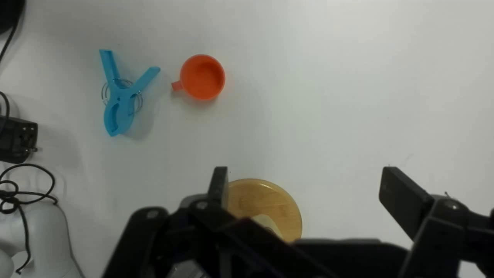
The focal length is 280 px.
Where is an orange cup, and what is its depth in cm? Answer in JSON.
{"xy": [201, 82], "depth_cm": 38.8}
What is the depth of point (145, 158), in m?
0.444
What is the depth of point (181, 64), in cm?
39.8
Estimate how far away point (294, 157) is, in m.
0.427
